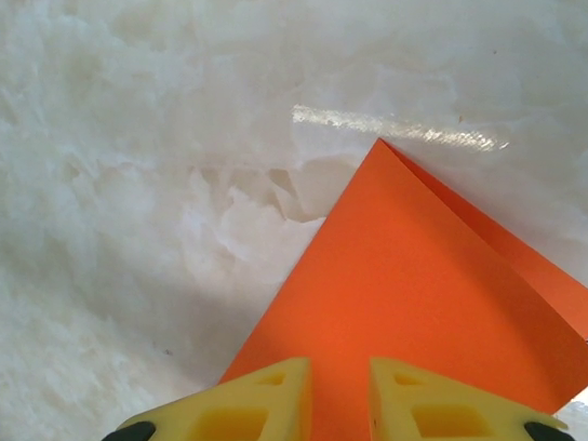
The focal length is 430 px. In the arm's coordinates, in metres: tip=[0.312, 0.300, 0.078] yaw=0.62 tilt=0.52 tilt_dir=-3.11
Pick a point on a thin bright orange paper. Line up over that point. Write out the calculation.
Thin bright orange paper: at (399, 279)
Where the gripper would land: (418, 286)
Error right in the image ≈ -0.008 m
Error up in the image ≈ 0.001 m
Image right, in the arm's axes = (cos(yaw), sin(yaw)) = (cos(0.62), sin(0.62)) = (0.814, 0.581)
Image up, in the arm's axes = (-sin(yaw), cos(yaw)) = (-0.581, 0.814)
Move = error right × image right + error up × image up = -0.008 × (0.814, 0.581) + 0.001 × (-0.581, 0.814) = (-0.007, -0.004) m
Goal = tip + move = (0.312, 0.300) + (-0.007, -0.004) = (0.305, 0.296) m
Distance to move = √((-0.007)² + (-0.004)²) = 0.008 m
Lined up before the move (within 0.02 m)? 0.008 < 0.02, so yes
